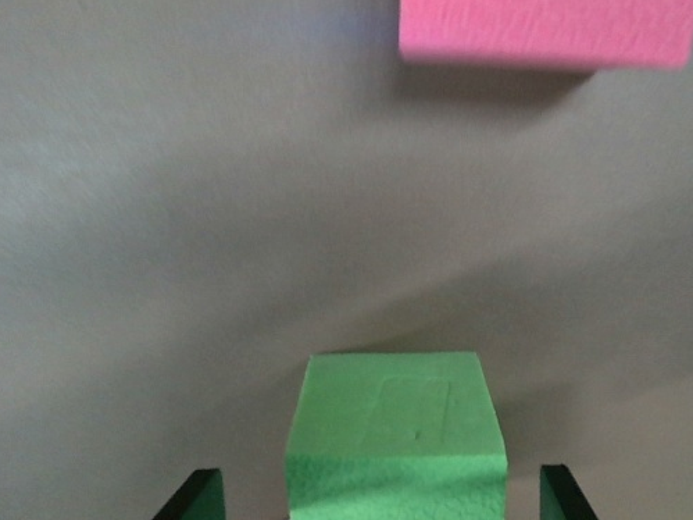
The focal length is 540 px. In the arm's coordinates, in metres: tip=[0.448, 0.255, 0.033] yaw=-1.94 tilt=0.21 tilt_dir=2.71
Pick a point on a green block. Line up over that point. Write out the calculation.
Green block: at (397, 463)
Spot straight below the gripper: (383, 473)
Gap right in the image ≈ 0.007 m
Gap up in the image ≈ 0.022 m
Image right, in the arm's axes = (cos(yaw), sin(yaw)) = (cos(-1.94), sin(-1.94)) = (-0.361, -0.933)
Image up, in the arm's axes = (-sin(yaw), cos(yaw)) = (0.933, -0.361)
Move = gap right × image right + gap up × image up = 0.007 × (-0.361, -0.933) + 0.022 × (0.933, -0.361) = (0.018, -0.014) m
Target = tip + move = (0.448, 0.255) + (0.018, -0.014) = (0.466, 0.241) m
Length of the move = √(0.018² + (-0.014)²) = 0.023 m
Lined up to begin with (within 0.02 m)? 0.023 ≥ 0.02, so no
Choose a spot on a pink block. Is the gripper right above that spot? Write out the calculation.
Pink block: at (579, 4)
Spot straight below the gripper: (383, 473)
Gap right in the image ≈ 0.043 m
Gap up in the image ≈ 0.125 m
Image right, in the arm's axes = (cos(yaw), sin(yaw)) = (cos(-1.94), sin(-1.94)) = (-0.361, -0.933)
Image up, in the arm's axes = (-sin(yaw), cos(yaw)) = (0.933, -0.361)
Move = gap right × image right + gap up × image up = 0.043 × (-0.361, -0.933) + 0.125 × (0.933, -0.361) = (0.101, -0.085) m
Target = tip + move = (0.448, 0.255) + (0.101, -0.085) = (0.549, 0.170) m
Length of the move = √(0.101² + (-0.085)²) = 0.132 m
Lined up (within 0.02 m)? 0.132 ≥ 0.02, so no
